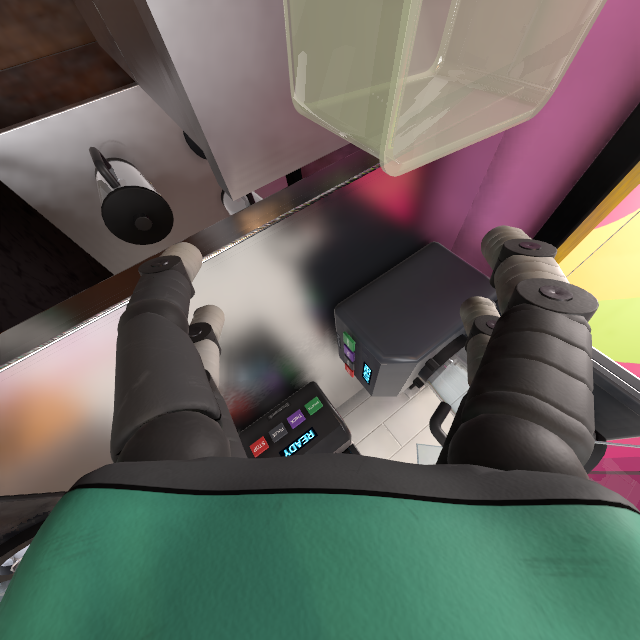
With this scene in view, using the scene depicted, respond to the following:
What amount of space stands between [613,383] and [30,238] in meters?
1.199

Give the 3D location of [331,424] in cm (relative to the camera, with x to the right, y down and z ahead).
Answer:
(2.4, 22.2, 55.0)

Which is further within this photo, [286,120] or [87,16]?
[87,16]

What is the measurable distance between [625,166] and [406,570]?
0.478 meters

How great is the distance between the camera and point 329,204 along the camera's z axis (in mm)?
266

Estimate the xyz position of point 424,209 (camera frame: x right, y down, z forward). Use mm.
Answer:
(154, -163, 382)

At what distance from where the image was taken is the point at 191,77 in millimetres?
172

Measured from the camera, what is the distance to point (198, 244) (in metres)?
0.235

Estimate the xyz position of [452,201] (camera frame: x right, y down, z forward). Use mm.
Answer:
(212, -190, 415)

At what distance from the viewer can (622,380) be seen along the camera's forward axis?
1.040ft

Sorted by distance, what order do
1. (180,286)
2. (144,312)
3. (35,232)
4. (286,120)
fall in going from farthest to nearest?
1. (35,232)
2. (286,120)
3. (180,286)
4. (144,312)

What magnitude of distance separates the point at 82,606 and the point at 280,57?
27.9 centimetres

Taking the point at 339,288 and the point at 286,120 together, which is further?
the point at 339,288

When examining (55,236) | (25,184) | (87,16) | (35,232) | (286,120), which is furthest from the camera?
(55,236)

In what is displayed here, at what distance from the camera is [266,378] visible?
1.516 ft

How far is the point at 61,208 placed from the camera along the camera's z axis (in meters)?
0.661

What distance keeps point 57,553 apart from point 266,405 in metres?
0.555

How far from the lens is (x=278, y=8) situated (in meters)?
0.174

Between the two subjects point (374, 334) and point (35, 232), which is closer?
point (374, 334)

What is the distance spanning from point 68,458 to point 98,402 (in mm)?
103

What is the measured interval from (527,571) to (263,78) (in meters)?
0.275

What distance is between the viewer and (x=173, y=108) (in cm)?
29.8

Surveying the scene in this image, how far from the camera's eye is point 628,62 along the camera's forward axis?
274 millimetres
